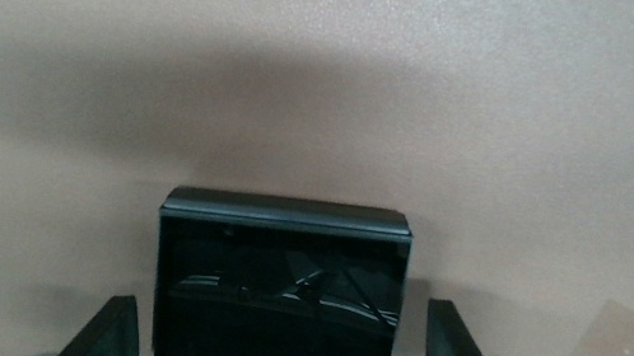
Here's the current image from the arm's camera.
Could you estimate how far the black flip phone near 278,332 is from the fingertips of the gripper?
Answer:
Something like 1.0 inches.
